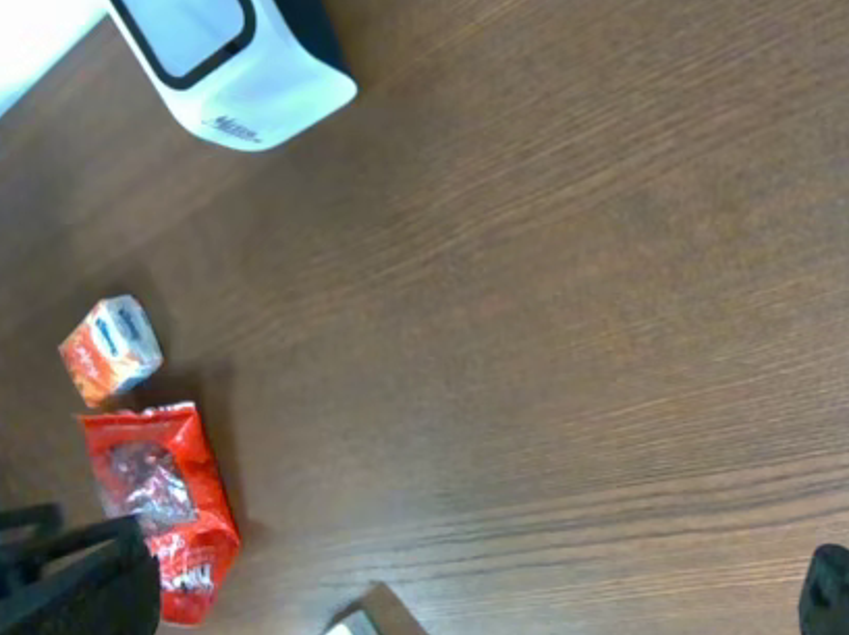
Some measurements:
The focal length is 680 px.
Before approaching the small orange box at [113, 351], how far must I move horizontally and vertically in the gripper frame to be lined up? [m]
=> 0.25 m left / 0.13 m down
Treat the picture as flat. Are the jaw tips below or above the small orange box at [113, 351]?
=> below
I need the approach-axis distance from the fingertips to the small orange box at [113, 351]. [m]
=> 0.34 m
